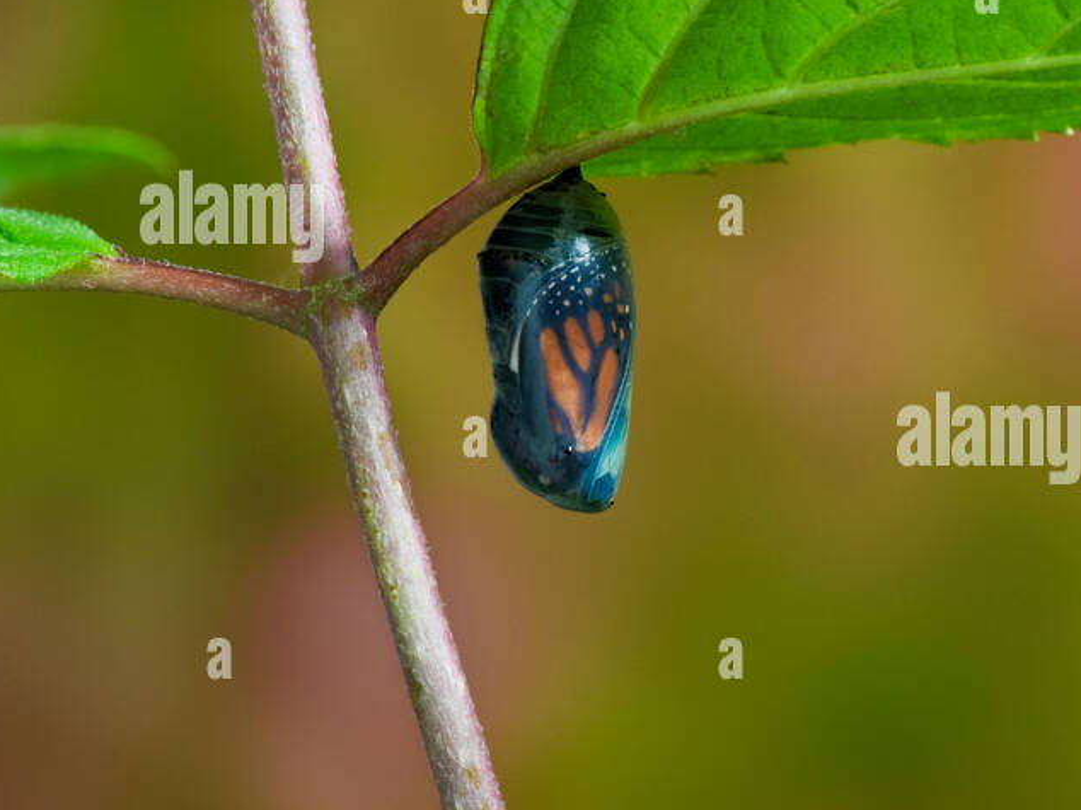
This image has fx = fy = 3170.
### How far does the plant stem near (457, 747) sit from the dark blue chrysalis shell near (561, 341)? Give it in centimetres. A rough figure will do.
It comes to 6 cm.

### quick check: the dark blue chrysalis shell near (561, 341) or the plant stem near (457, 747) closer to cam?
The plant stem, by the look of it.

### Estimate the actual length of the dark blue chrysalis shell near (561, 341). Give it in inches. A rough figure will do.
1 in end to end.

